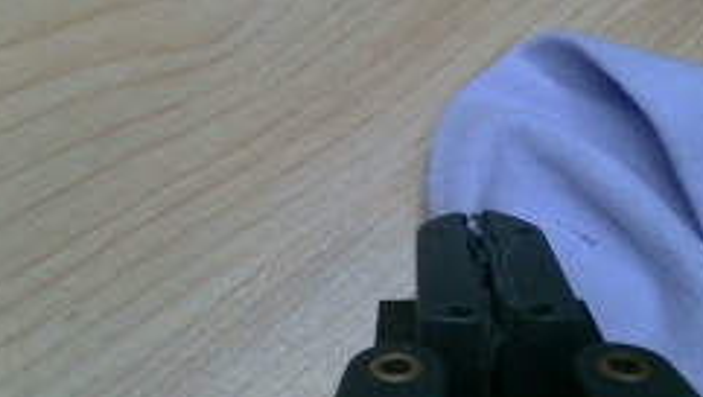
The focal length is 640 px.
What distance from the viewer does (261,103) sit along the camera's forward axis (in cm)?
13.0

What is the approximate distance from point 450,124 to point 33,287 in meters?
0.081

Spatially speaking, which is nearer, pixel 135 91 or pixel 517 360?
pixel 517 360

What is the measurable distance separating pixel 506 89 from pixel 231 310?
69mm

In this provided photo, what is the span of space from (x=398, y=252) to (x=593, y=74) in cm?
5.1

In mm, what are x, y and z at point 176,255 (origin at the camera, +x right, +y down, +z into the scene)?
(-31, 10, 115)

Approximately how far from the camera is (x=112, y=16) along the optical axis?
0.460 feet

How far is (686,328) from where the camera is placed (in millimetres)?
92

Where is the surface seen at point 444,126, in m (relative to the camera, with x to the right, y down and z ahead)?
(0.019, -0.014, 0.126)

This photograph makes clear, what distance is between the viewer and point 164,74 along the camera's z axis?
5.24 inches

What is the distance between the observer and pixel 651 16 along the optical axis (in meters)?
0.144

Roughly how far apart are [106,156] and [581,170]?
8.7cm

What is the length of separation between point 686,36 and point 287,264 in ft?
0.344

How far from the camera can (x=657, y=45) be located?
140 millimetres

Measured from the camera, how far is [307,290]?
112 mm

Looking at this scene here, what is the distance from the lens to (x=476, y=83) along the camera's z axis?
131 millimetres

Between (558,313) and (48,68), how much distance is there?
4.42 inches

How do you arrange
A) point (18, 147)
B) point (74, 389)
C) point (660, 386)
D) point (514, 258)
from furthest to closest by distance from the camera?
point (18, 147), point (74, 389), point (514, 258), point (660, 386)

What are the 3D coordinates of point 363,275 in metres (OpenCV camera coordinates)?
(0.002, 0.014, 0.113)

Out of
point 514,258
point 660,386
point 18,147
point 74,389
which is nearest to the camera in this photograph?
point 660,386

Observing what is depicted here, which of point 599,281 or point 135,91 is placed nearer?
point 599,281

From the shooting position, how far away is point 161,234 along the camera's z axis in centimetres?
11.7

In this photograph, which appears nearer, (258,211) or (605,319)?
(605,319)
